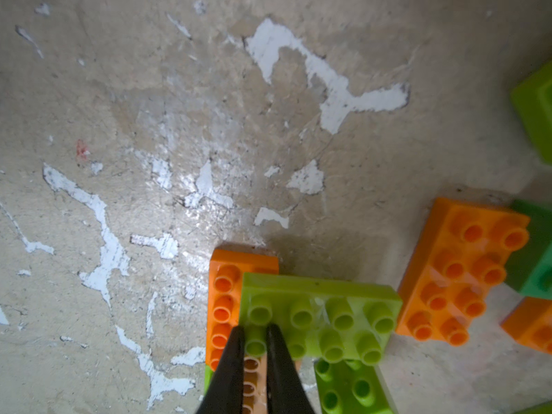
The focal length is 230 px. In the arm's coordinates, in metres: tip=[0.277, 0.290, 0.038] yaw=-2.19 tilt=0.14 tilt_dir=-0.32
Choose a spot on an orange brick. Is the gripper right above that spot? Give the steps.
Orange brick: at (472, 236)
Where the gripper would land: (254, 338)
Error right in the image ≈ 0.085 m
Error up in the image ≈ 0.039 m
Image right, in the arm's axes = (cos(yaw), sin(yaw)) = (cos(-2.19), sin(-2.19)) = (-0.580, -0.814)
Image up, in the arm's axes = (-sin(yaw), cos(yaw)) = (0.814, -0.580)
Move = error right × image right + error up × image up = 0.085 × (-0.580, -0.814) + 0.039 × (0.814, -0.580) = (-0.018, -0.092) m
New position = tip + move = (0.277, 0.290) + (-0.018, -0.092) = (0.259, 0.198) m
Distance to move = √((-0.018)² + (-0.092)²) = 0.094 m
Lined up (within 0.02 m)? 0.094 ≥ 0.02, so no
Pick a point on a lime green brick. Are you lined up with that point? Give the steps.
Lime green brick: at (336, 318)
Where the gripper would land: (254, 338)
Error right in the image ≈ 0.032 m
Error up in the image ≈ 0.012 m
Image right, in the arm's axes = (cos(yaw), sin(yaw)) = (cos(-2.19), sin(-2.19)) = (-0.580, -0.814)
Image up, in the arm's axes = (-sin(yaw), cos(yaw)) = (0.814, -0.580)
Move = error right × image right + error up × image up = 0.032 × (-0.580, -0.814) + 0.012 × (0.814, -0.580) = (-0.009, -0.033) m
New position = tip + move = (0.277, 0.290) + (-0.009, -0.033) = (0.268, 0.257) m
Distance to move = √((-0.009)² + (-0.033)²) = 0.034 m
Lined up (within 0.02 m)? 0.034 ≥ 0.02, so no
